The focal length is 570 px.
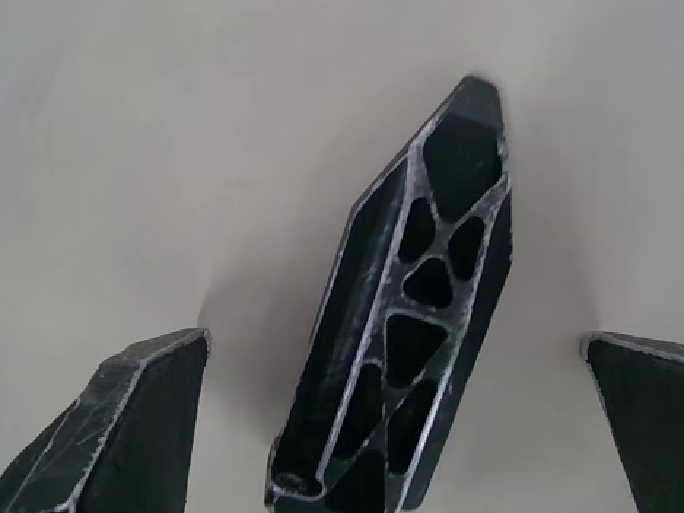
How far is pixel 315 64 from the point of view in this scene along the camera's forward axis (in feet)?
0.314

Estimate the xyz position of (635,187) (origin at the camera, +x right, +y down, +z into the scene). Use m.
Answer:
(0.049, -0.012, 0.095)

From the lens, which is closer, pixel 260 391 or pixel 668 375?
pixel 668 375

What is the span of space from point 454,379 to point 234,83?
6.0 centimetres

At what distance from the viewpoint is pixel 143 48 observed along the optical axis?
0.098m

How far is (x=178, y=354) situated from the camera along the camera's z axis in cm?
8.7

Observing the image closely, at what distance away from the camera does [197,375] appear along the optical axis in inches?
3.84

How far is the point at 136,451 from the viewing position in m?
0.068

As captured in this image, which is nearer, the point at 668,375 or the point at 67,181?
the point at 668,375

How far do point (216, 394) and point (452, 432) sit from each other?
42mm

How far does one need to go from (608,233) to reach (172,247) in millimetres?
75

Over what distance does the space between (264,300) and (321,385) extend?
0.022 metres

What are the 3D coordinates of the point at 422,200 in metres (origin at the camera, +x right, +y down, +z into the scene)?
(0.012, -0.008, 0.084)

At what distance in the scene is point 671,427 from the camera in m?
0.075

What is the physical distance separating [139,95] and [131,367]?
49mm

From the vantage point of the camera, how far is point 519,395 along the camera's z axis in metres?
0.096

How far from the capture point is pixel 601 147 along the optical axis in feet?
0.308

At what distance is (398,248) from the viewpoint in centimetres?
8.3

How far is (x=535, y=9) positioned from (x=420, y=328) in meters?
0.054

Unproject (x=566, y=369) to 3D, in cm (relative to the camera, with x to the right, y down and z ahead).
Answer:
(3.9, 2.0, 9.7)

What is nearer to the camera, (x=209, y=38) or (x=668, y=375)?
(x=668, y=375)
